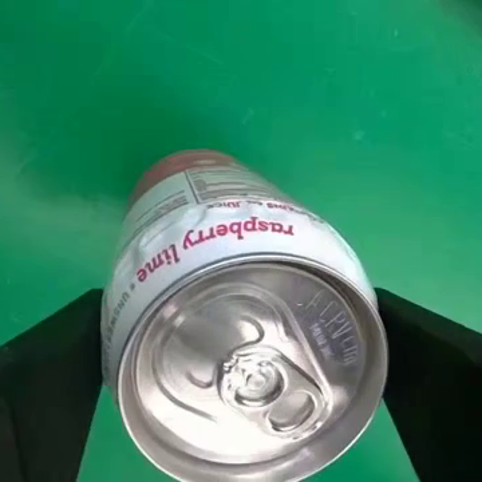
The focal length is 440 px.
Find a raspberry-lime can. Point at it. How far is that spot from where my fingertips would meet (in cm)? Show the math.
Where the fingertips would meet: at (245, 310), depth ~ 10.9 cm
Raspberry-lime can: at (240, 334), depth ~ 8.5 cm
Ahead = object depth - fingertip depth = 8.5 - 10.9 = -2.4 cm
Right of the fingertips ~ -0.3 cm
Down from the fingertips ~ 0.0 cm
Distance = sqrt(ahead**2 + right**2 + down**2) = sqrt((-2.4)**2 + (-0.3)**2 + 0.0**2) = 2.4 cm
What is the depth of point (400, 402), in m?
0.090
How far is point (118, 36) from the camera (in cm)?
17.1
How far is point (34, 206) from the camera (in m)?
0.187
